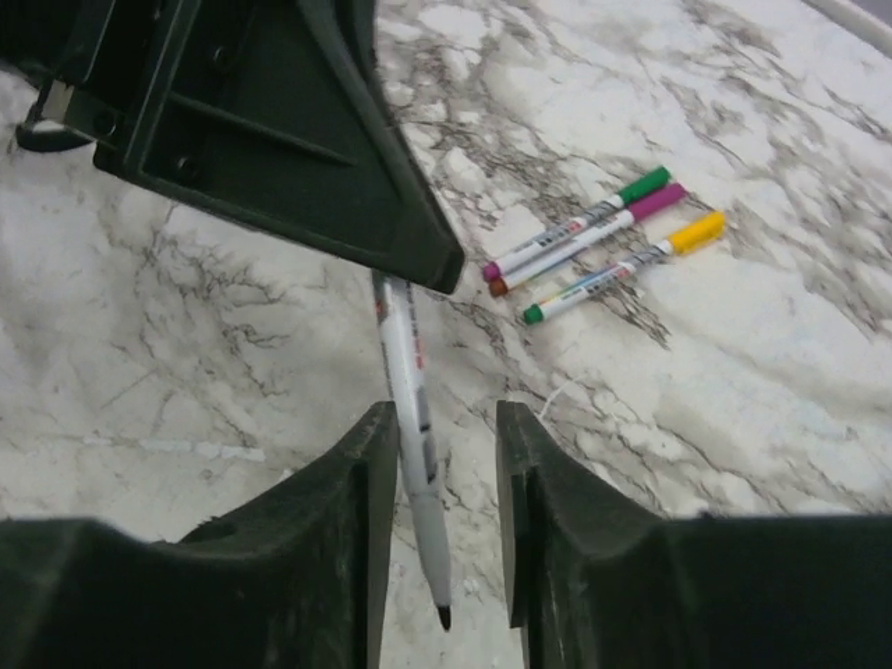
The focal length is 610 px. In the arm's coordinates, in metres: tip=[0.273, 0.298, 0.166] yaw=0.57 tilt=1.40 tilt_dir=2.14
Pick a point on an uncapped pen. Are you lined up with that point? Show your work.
Uncapped pen: at (413, 404)
Where the gripper would land if lowered vertically: (446, 539)
Error right in the image: about -0.010 m
Error up in the image: about 0.007 m
Image right, in the arm's axes = (cos(yaw), sin(yaw)) = (cos(0.57), sin(0.57)) = (0.842, 0.540)
Image up, in the arm's axes = (-sin(yaw), cos(yaw)) = (-0.540, 0.842)
Move = error right * image right + error up * image up = -0.010 * (0.842, 0.540) + 0.007 * (-0.540, 0.842) = (-0.012, 0.000) m
Goal = tip + move = (0.273, 0.298) + (-0.012, 0.000) = (0.261, 0.298) m
Length of the move = sqrt((-0.012)^2 + 0.000^2) = 0.012 m
Lined up (within 0.02 m)? 0.012 < 0.02, so yes
